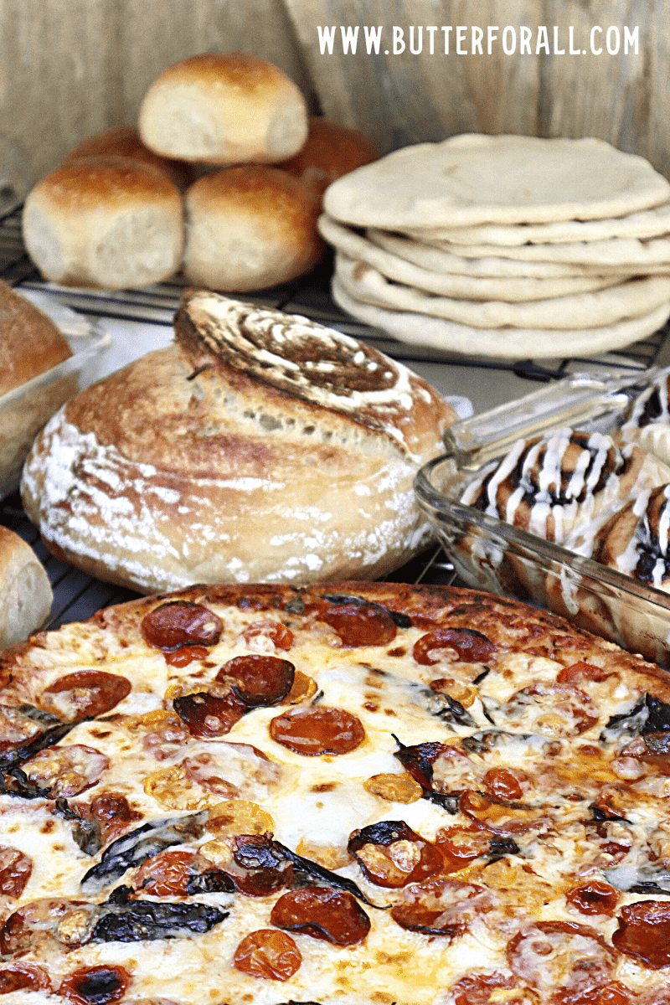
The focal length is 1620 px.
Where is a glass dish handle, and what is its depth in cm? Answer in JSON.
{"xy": [540, 414], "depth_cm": 82.4}
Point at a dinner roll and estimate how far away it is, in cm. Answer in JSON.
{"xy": [223, 110], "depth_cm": 103.3}
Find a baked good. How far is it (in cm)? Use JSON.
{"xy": [239, 456], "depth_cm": 78.6}
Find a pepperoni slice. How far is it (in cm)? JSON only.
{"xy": [322, 914], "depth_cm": 59.6}
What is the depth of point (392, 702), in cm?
67.8
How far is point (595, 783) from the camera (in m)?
0.642
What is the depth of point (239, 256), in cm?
104.5
